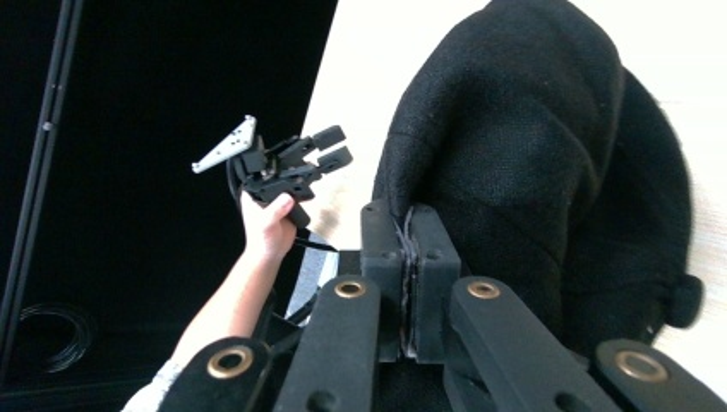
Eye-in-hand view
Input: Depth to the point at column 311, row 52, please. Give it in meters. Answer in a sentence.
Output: The range from the camera to the point at column 311, row 52 is 1.246 m.
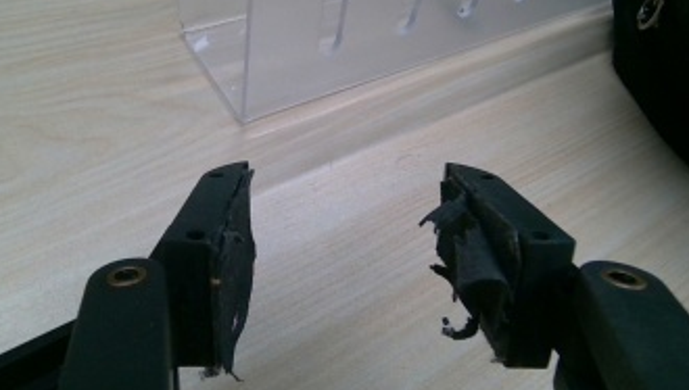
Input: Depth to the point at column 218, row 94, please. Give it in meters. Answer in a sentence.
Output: The range from the camera to the point at column 218, row 94 is 0.190 m.
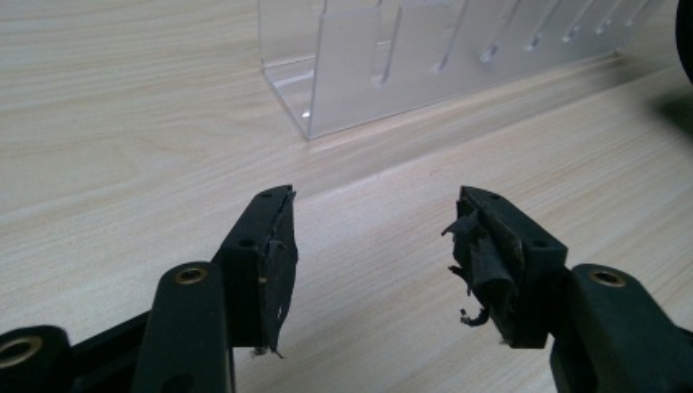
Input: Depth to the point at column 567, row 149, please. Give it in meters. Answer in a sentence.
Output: The range from the camera to the point at column 567, row 149 is 0.220 m.
